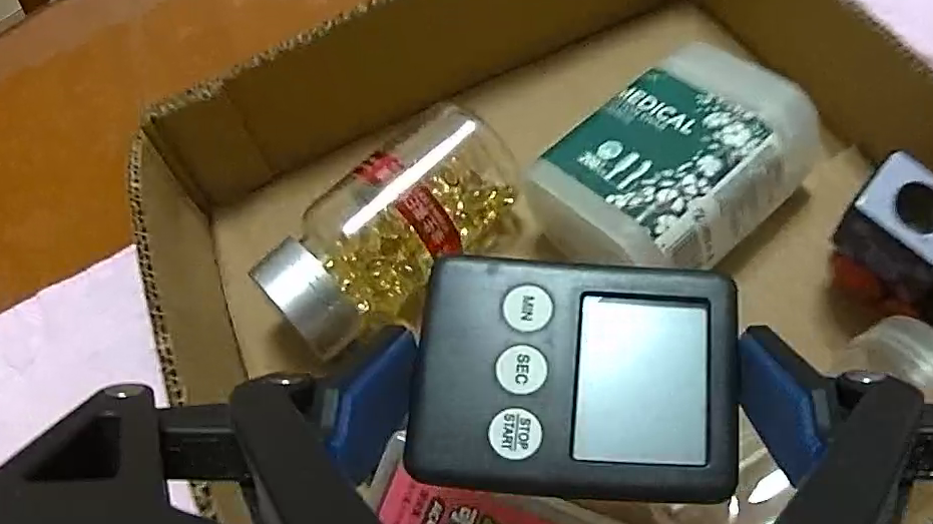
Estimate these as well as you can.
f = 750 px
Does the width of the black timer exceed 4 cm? yep
